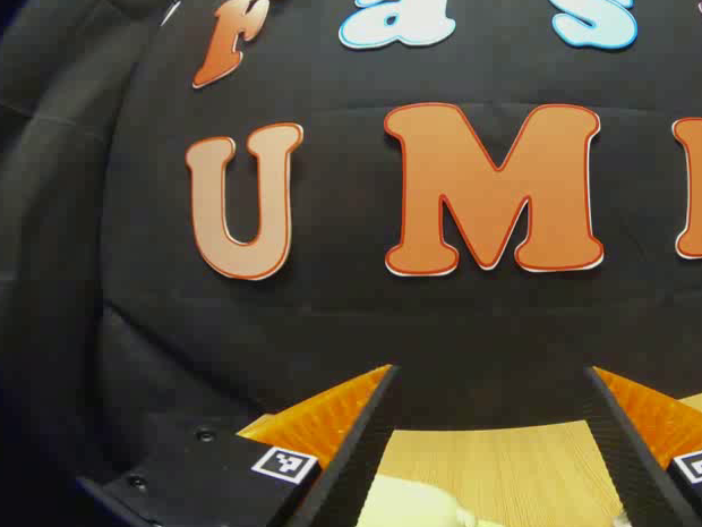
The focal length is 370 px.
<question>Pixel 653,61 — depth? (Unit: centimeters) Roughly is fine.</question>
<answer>38 cm</answer>
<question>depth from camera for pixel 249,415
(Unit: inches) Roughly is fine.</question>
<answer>32 in</answer>
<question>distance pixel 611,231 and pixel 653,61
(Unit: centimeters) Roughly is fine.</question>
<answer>39 cm</answer>
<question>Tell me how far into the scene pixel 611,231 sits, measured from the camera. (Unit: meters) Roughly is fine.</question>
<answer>0.49 m</answer>
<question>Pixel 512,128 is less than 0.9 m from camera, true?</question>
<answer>Yes</answer>
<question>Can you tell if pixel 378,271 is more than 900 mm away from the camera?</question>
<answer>No</answer>
